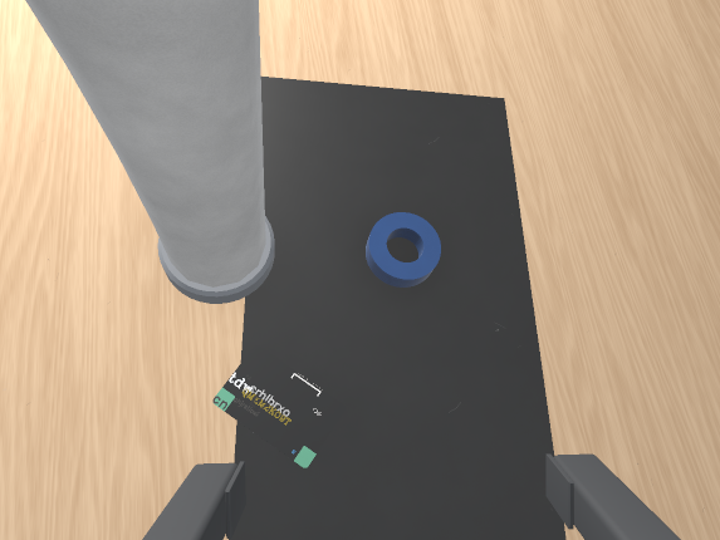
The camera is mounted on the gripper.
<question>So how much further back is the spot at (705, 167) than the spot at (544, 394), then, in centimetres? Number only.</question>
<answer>11.6</answer>
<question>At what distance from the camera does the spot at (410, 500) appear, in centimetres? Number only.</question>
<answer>41.3</answer>
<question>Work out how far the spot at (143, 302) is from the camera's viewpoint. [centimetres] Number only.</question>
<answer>44.0</answer>
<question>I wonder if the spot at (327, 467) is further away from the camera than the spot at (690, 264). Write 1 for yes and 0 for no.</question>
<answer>0</answer>
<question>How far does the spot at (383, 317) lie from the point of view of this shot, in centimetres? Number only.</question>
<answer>46.3</answer>
